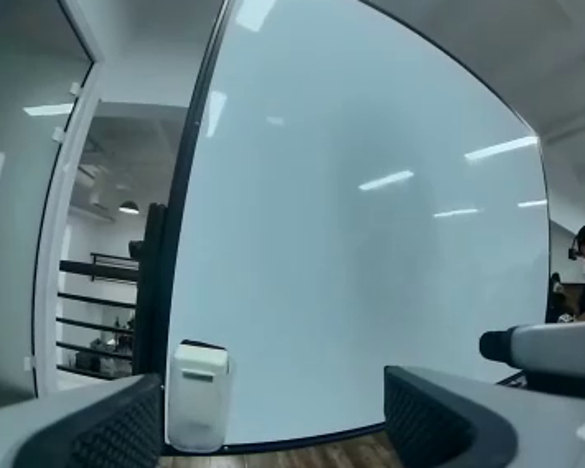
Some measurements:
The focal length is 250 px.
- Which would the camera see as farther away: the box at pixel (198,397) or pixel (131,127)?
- pixel (131,127)
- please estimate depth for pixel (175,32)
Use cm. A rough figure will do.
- 156 centimetres
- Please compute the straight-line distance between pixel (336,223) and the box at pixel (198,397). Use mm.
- 283 millimetres
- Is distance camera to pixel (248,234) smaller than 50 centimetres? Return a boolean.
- true
